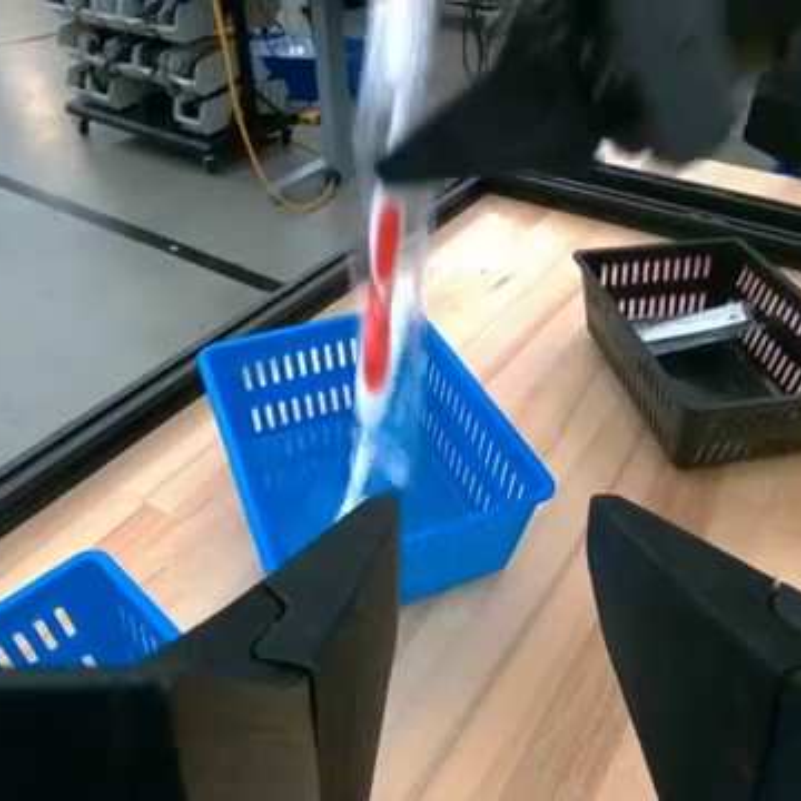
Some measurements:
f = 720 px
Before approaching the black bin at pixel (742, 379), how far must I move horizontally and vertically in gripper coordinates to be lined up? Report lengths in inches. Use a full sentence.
To center the black bin at pixel (742, 379) on the tool axis, the gripper moves 6.7 in right and 2.9 in down.

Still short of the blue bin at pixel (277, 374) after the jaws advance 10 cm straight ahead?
yes

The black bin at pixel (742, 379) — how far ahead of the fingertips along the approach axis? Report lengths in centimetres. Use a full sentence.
Moving straight along its axis, the tool tip reaches the level of the black bin at pixel (742, 379) after 30.8 cm.

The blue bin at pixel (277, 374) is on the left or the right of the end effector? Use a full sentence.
In the photo, the blue bin at pixel (277, 374) is found to the left of the gripper.

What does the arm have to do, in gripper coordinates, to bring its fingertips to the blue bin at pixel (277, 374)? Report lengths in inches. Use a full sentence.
In the gripper's frame, the offset from the fingertips to the blue bin at pixel (277, 374) is 3.5 in left, 2.1 in down and 9.8 in forward.

